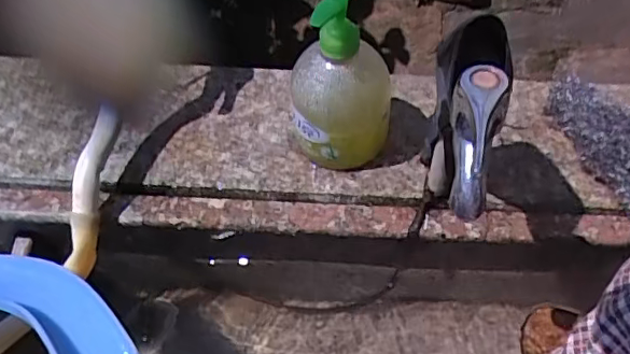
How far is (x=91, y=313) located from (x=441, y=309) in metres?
0.335

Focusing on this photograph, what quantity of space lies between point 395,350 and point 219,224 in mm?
229

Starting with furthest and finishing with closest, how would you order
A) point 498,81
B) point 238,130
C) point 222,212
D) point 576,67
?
point 576,67
point 238,130
point 222,212
point 498,81

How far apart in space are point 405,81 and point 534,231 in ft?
0.650

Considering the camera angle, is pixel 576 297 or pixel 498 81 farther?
pixel 576 297

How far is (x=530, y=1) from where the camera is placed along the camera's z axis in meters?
1.266

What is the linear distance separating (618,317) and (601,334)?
1.3 centimetres

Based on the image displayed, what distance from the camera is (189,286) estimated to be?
65.5cm

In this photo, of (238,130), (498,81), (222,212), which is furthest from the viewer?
(238,130)

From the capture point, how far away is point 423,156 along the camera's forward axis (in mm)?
536

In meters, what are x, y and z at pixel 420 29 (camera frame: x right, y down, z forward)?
(0.237, -0.332, 1.333)

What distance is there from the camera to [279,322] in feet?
2.055

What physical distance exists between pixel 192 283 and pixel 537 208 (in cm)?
36.2

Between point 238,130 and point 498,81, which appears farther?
point 238,130

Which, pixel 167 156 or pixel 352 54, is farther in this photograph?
pixel 167 156

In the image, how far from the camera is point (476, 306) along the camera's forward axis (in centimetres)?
61.2

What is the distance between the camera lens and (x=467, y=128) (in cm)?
30.6

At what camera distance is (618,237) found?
1.613 feet

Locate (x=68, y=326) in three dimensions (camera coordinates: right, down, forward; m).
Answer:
(-0.193, 0.117, 0.481)

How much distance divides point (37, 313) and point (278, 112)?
10.84 inches

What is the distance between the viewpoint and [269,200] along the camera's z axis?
53.4cm

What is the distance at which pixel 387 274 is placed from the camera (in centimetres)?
59.4

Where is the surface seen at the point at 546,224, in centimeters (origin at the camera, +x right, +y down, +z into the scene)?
(19.6, 4.0, 49.7)
